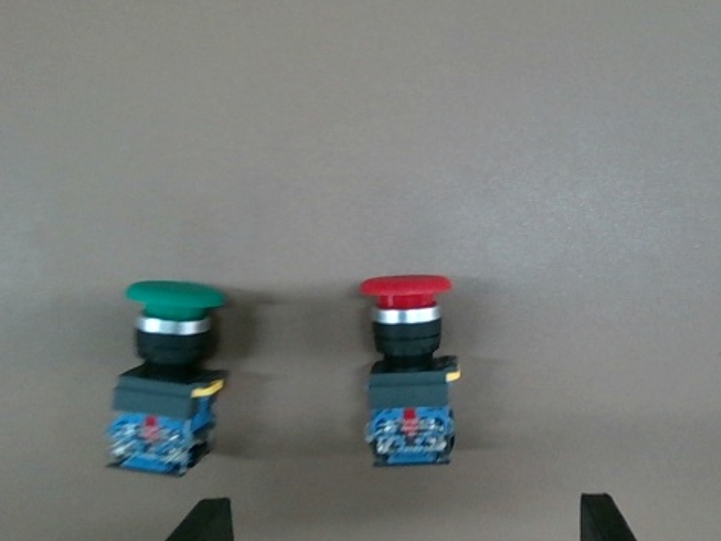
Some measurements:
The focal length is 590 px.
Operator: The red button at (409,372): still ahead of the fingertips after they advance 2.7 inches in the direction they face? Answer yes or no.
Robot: Yes.
